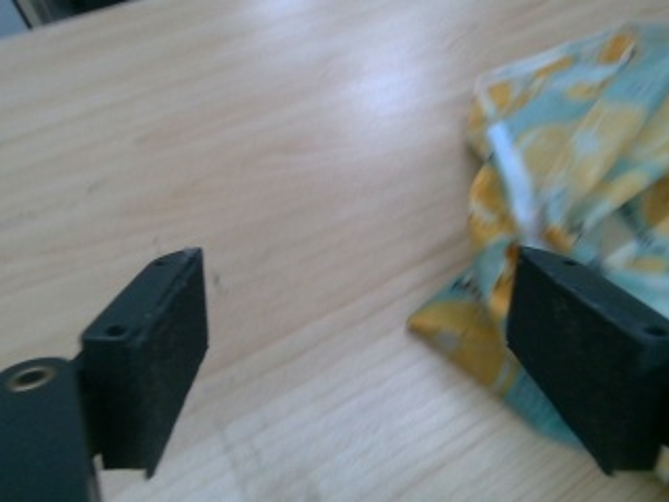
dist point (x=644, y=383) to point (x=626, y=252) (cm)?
16.8 centimeters

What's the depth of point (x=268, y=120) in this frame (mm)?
279 millimeters

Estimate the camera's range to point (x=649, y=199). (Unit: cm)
22.5 centimeters

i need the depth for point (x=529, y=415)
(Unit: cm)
17.2 centimeters

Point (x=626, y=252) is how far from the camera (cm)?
21.2 centimeters

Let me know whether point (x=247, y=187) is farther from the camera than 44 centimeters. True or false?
false

